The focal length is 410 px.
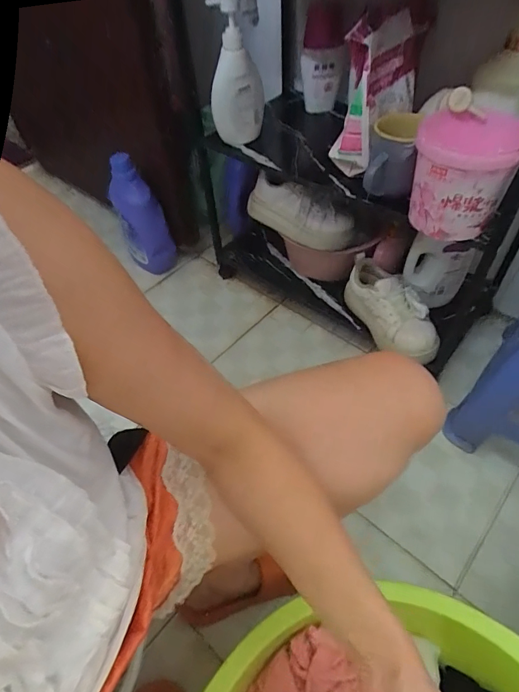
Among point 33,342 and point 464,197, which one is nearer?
point 33,342

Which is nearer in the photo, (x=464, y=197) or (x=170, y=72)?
(x=464, y=197)

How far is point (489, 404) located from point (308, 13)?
2.370 ft

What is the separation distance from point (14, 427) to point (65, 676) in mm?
195

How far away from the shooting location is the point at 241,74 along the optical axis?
0.697 metres

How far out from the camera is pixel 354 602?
324 millimetres

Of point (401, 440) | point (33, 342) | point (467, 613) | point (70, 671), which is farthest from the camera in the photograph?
point (467, 613)

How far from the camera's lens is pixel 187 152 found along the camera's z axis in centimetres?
87.6

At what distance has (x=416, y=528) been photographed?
2.228ft

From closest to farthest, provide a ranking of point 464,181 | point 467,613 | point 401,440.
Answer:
point 401,440 → point 467,613 → point 464,181

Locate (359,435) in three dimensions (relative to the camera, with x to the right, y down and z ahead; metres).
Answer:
(0.095, 0.085, 0.391)

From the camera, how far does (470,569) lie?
2.098 ft

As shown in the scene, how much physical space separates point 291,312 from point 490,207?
0.518 metres

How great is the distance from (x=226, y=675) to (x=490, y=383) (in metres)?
0.592

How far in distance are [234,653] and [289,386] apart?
0.300m

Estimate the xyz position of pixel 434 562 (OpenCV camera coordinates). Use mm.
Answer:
(276, 343, 648)

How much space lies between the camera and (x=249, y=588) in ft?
1.890

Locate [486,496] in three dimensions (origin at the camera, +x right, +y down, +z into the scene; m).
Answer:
(0.390, 0.259, 0.705)

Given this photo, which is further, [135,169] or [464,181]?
[135,169]

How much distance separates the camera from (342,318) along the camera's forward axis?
91.7 cm

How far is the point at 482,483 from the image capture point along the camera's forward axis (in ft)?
2.354

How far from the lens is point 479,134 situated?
609 millimetres

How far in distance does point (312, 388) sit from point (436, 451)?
1.419 feet
